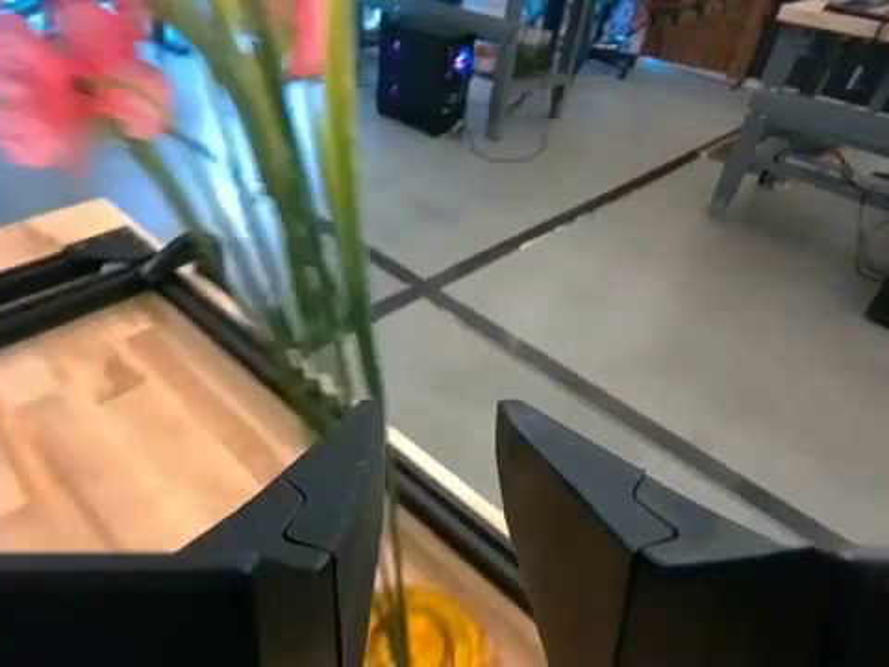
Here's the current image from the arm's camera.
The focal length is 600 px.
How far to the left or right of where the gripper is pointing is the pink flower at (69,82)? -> Left 7.4 cm.
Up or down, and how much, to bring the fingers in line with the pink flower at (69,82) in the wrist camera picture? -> Up 5.9 cm.
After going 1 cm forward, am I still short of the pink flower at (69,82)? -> Yes.
